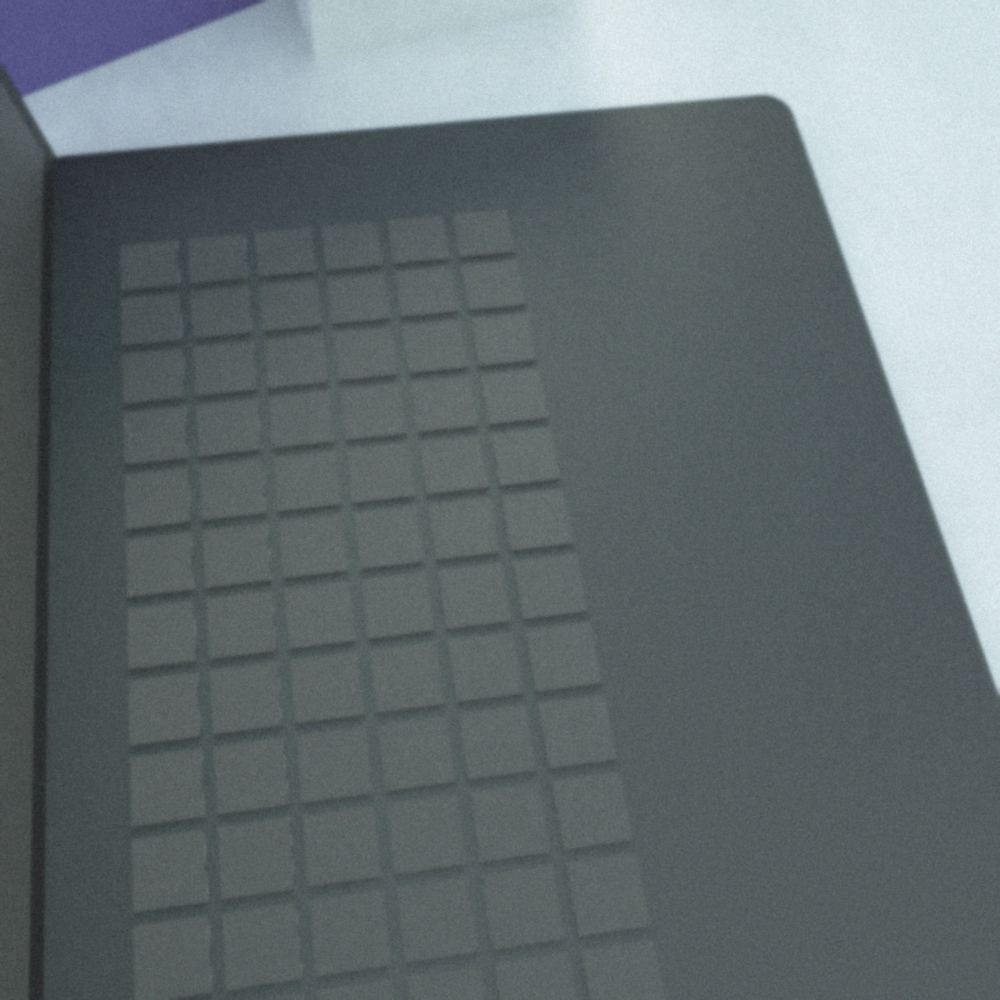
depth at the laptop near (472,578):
33 cm.
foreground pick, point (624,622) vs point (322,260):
Point (624,622).
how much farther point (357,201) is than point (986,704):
7 cm.
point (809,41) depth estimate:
45 cm.
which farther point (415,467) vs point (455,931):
Point (415,467).
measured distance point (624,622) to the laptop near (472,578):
4 cm.
